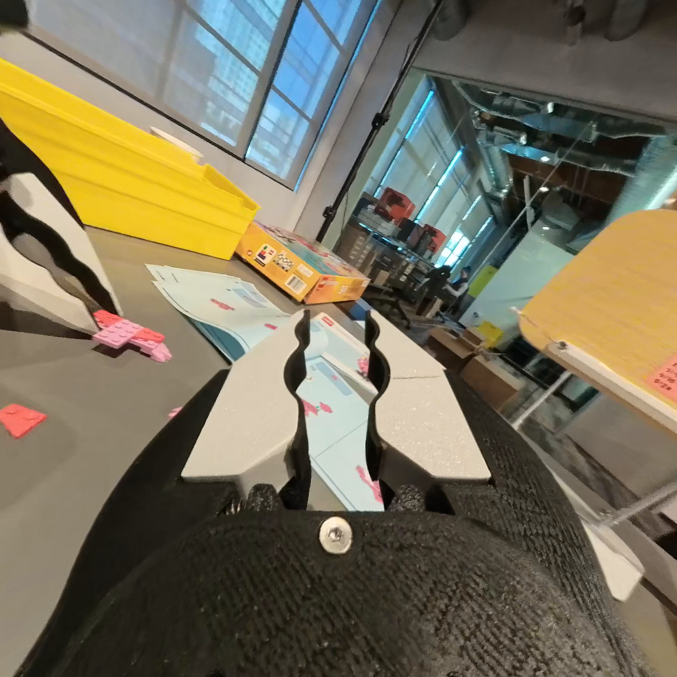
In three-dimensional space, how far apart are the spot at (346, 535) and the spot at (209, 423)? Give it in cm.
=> around 4.5 cm
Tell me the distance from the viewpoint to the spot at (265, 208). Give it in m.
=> around 3.306 m
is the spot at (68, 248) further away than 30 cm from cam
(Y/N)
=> N
